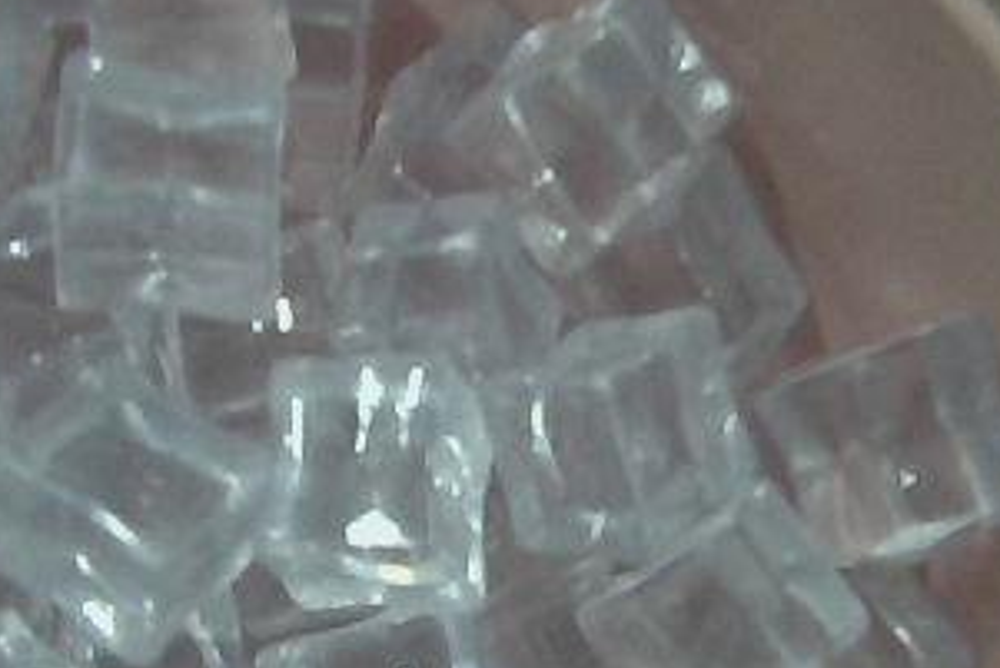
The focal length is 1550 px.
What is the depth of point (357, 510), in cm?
18.4
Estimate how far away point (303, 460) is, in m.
0.183
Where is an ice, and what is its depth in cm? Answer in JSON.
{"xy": [350, 503], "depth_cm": 18.4}
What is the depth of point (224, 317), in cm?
18.3
